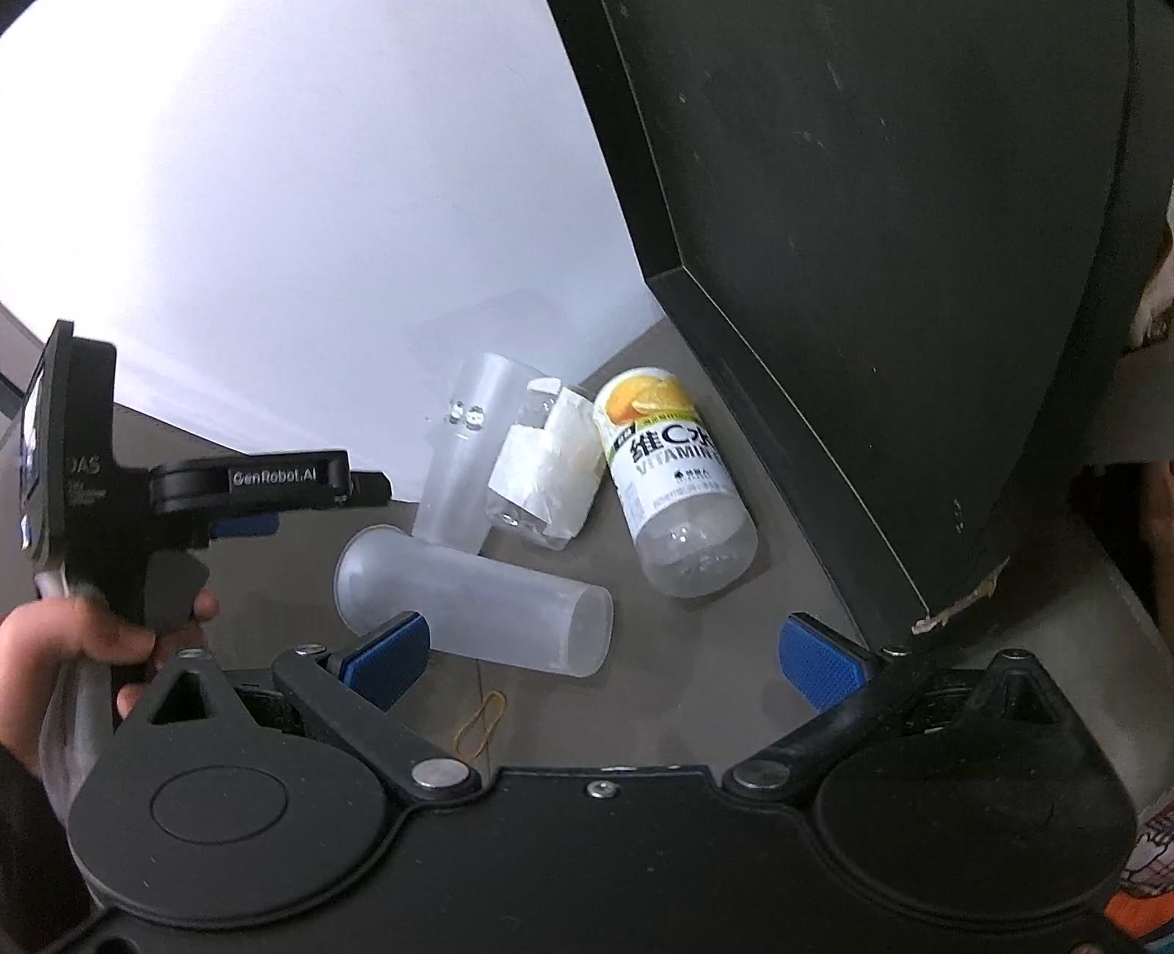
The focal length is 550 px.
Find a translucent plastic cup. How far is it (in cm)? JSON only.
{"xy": [491, 610], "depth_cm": 29.5}
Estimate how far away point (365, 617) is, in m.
0.325
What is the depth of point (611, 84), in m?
0.262
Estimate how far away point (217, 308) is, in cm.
31.2
